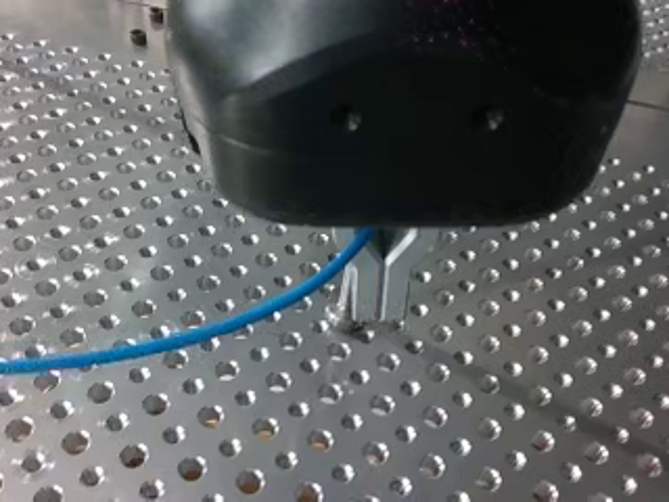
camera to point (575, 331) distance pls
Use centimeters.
around 27.3 cm
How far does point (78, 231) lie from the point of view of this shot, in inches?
around 11.0 in
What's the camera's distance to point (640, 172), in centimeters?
around 36.0 cm
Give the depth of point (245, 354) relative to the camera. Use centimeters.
around 24.5 cm
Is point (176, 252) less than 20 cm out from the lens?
no
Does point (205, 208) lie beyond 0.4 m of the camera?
no
